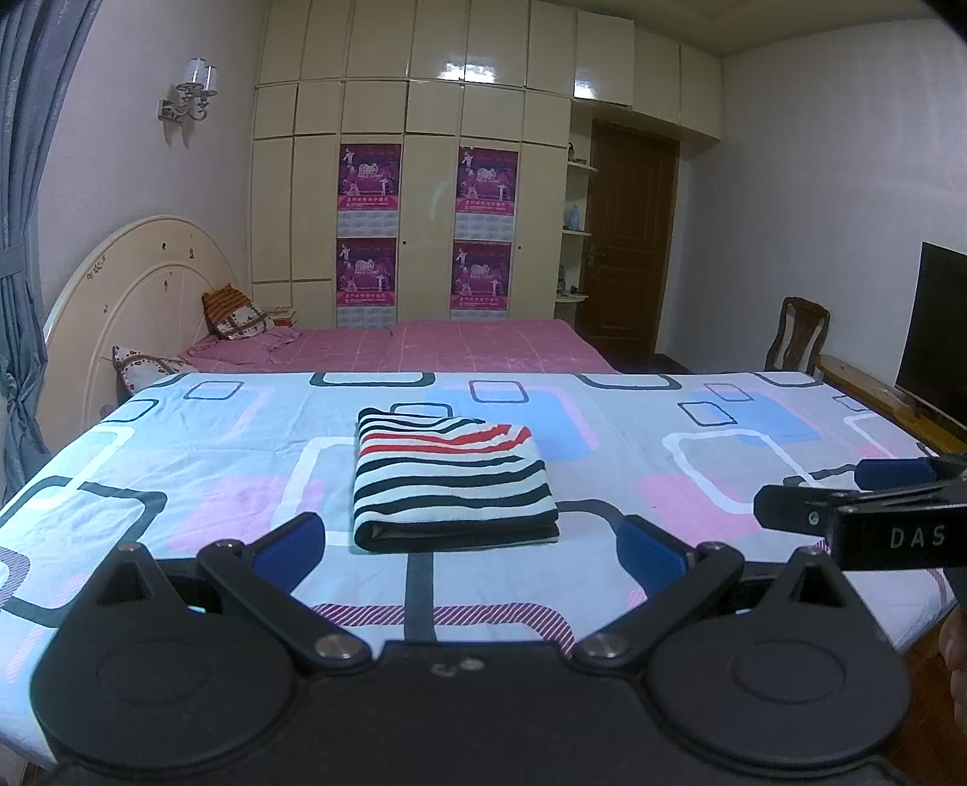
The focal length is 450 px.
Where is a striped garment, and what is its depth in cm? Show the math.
Position in the image: (438, 484)
Edges: (355, 480), (546, 480)
Size in pixels = 546 - 355 = 191 px
Physical size ~ 21.1 cm
Distance from the camera = focal length * physical size / size in pixels = 450 * 21.1 / 191 = 49.7 cm
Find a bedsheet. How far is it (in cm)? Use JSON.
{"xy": [199, 459], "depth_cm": 51.2}
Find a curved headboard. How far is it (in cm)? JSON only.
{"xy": [136, 293], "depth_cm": 115.8}
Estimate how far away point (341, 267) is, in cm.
259.7
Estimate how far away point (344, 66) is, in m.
2.044
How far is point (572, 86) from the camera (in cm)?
233.4
